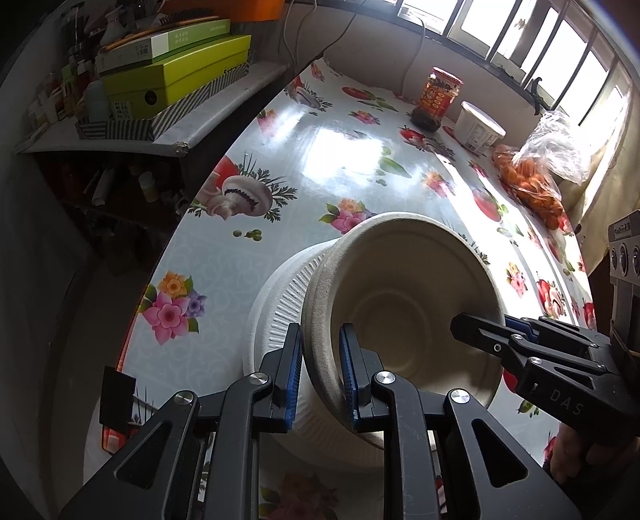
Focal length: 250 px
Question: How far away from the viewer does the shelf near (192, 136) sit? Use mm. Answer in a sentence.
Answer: From the viewpoint of this photo, the shelf near (192, 136) is 267 mm away.

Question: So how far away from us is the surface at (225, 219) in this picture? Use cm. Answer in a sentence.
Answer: The camera sees the surface at (225, 219) at a depth of 20.8 cm.

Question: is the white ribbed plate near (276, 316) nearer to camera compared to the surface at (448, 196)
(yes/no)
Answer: yes

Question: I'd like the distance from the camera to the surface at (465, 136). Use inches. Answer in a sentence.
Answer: Seen from the camera, the surface at (465, 136) lies at a depth of 16.0 in.

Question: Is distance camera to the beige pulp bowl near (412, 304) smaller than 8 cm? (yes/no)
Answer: no

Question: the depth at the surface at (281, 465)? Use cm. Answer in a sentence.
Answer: The distance between the lens and the surface at (281, 465) is 12.6 cm.

